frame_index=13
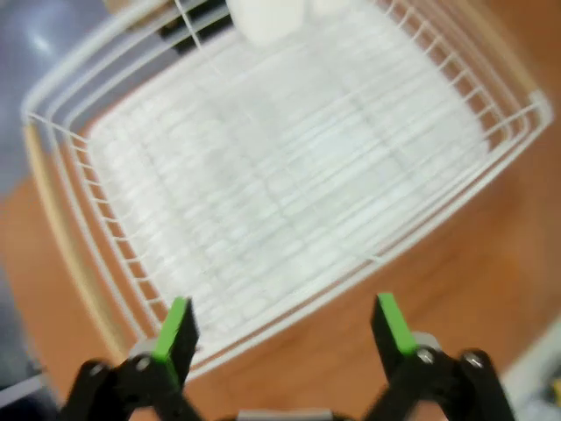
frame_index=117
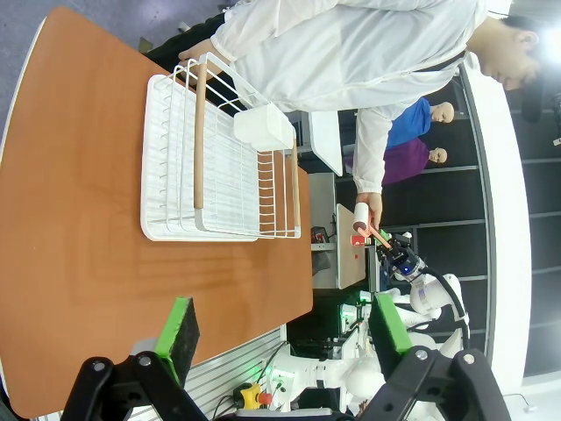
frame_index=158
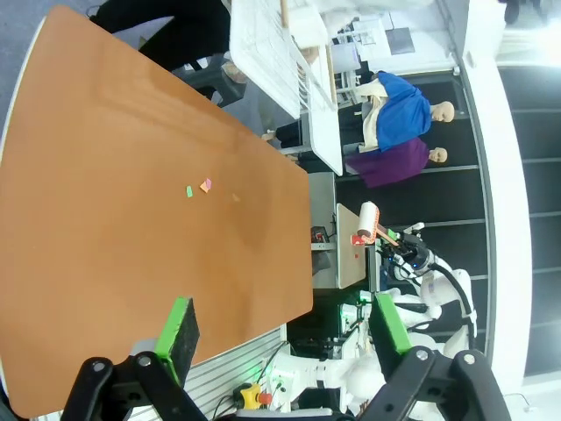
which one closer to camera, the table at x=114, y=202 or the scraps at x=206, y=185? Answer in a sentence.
The table is closer.
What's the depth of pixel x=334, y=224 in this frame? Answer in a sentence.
I'd say 2273 mm.
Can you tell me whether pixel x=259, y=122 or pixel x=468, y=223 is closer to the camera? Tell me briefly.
pixel x=259, y=122
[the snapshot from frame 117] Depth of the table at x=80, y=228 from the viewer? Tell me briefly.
Estimated at 381 mm.
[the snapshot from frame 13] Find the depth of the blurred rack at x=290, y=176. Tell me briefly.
Looks like 340 mm.
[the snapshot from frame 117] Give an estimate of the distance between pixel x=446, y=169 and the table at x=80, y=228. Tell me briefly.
Approximately 4052 mm.
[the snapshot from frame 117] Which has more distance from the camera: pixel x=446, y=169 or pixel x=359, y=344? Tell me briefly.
Looks like pixel x=446, y=169.
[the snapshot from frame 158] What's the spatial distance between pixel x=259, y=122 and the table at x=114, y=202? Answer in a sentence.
They're about 2500 mm apart.
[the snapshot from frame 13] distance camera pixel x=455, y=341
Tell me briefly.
Approximately 315 mm.
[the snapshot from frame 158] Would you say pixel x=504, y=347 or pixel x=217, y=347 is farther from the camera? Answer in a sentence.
Pixel x=504, y=347 is farther.
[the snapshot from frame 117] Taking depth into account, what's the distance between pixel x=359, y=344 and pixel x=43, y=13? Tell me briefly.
approx 2772 mm
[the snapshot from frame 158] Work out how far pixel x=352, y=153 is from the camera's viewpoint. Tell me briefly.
About 2735 mm from the camera.
